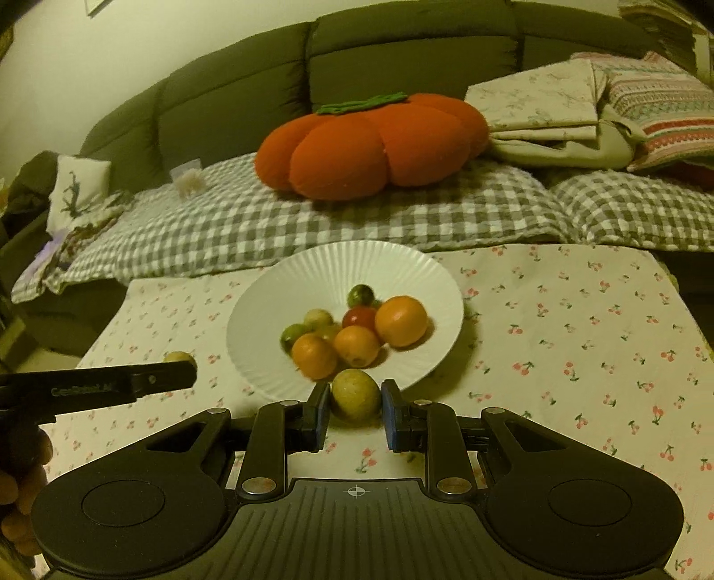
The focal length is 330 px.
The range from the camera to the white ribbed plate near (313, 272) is 35 centimeters.
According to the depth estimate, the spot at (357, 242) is 36 centimeters from the camera.
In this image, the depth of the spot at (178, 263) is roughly 47 centimeters.
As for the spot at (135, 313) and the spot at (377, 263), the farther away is the spot at (135, 313).
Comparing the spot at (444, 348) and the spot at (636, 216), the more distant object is the spot at (636, 216).
